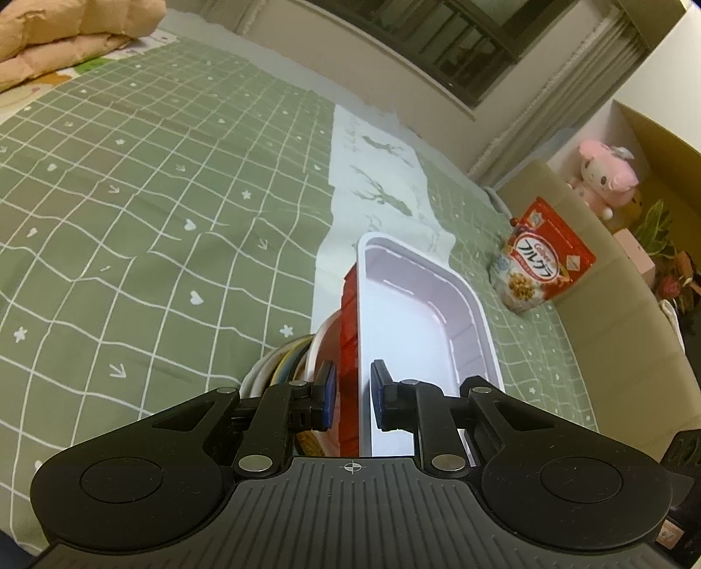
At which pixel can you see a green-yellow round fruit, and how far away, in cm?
not in frame

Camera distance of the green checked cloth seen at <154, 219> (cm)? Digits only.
29.3

